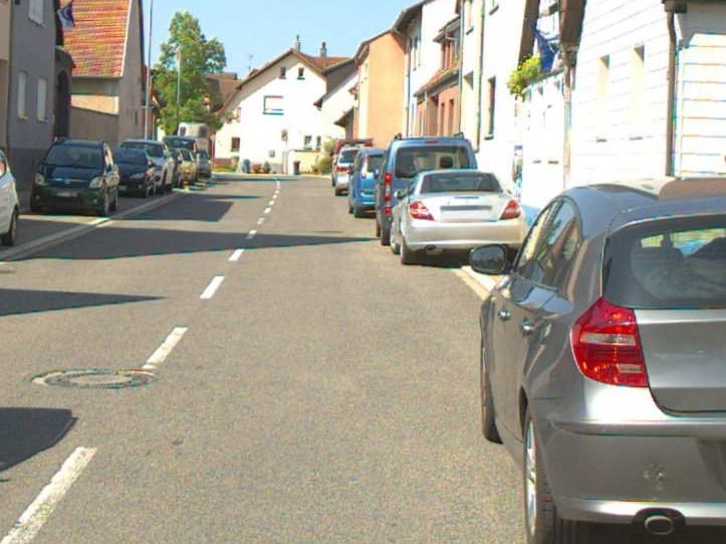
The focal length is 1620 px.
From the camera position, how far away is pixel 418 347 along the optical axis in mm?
13469

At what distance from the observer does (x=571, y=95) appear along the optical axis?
27.4 meters

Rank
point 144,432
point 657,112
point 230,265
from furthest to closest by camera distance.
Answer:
point 230,265
point 657,112
point 144,432

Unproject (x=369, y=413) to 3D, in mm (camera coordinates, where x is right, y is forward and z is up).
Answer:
(36, 9966, -815)

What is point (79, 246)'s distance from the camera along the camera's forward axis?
85.4ft

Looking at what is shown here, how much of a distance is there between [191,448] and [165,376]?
265cm

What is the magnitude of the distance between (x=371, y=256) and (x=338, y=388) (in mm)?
13810

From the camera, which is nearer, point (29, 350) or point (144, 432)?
point (144, 432)

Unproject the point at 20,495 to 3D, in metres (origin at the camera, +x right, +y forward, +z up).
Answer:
(-1.56, 7.43, -0.98)

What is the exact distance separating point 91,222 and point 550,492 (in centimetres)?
2779

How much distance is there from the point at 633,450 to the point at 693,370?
340mm

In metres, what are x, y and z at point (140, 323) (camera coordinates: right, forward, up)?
(-2.05, 14.84, -0.45)

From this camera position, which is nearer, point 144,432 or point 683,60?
point 144,432

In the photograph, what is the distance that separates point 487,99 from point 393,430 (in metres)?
31.6

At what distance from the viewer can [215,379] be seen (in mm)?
11104

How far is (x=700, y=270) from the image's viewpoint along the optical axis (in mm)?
5943

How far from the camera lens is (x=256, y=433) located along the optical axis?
30.4 ft

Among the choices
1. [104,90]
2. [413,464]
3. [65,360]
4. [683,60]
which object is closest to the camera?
[413,464]

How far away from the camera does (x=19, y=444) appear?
8.80 metres

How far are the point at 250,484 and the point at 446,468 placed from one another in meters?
1.08

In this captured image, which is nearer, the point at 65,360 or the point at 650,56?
the point at 65,360

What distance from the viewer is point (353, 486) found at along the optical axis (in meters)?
7.91

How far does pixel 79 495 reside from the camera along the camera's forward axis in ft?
24.8
